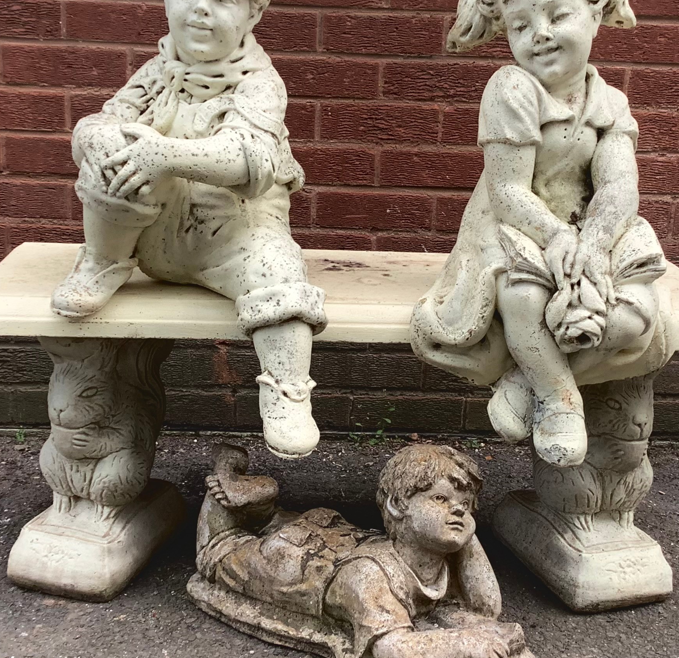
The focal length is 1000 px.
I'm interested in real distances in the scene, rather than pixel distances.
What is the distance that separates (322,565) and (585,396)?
2.83 feet

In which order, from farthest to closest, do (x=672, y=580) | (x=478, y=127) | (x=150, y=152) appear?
(x=478, y=127) > (x=672, y=580) > (x=150, y=152)

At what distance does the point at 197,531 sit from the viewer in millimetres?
2816

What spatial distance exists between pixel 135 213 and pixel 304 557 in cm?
96

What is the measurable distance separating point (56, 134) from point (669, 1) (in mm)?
2222

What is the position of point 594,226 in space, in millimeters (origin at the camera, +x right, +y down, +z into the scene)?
(614, -246, 2382)

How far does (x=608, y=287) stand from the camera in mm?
2310

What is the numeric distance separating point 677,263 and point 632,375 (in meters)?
1.37

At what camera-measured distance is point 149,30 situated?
11.4 feet

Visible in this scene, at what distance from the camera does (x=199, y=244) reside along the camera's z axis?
2.60 meters

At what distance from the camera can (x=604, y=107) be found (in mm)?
2474

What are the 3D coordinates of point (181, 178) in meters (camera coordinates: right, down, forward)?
(-0.40, -0.38, 2.50)

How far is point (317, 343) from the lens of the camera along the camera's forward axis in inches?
149

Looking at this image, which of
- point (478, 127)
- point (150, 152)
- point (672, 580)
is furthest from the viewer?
point (478, 127)

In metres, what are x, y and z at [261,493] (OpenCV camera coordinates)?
(-0.21, 0.45, 2.73)

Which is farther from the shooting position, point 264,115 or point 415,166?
point 415,166

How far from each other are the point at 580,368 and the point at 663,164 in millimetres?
1543

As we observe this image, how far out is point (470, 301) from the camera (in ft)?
8.04

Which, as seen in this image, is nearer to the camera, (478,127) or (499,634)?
(499,634)

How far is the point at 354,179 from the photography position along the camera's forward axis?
11.9 ft

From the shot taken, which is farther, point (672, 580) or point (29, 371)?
point (29, 371)

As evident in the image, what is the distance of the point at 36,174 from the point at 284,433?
1775 mm

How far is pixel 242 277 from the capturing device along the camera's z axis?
2557mm
